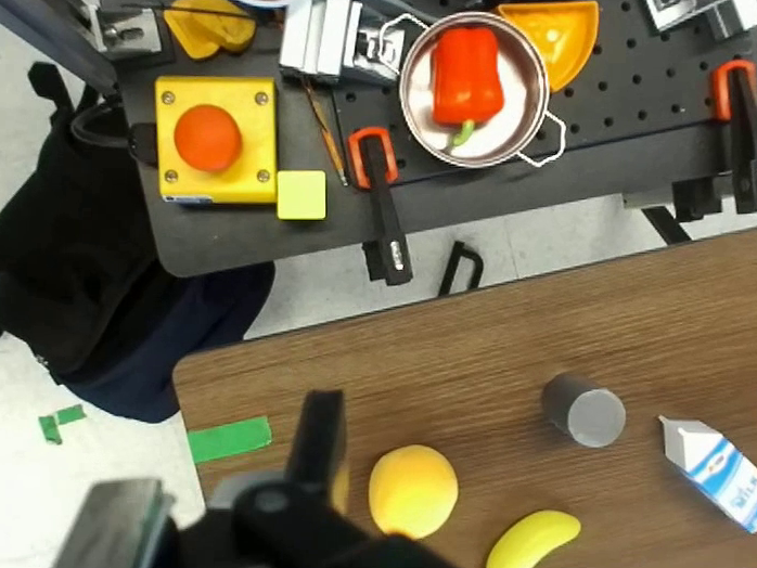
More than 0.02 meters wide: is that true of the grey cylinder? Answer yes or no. yes
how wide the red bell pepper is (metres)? 0.046 meters
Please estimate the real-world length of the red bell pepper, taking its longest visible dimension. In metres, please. 0.071 meters
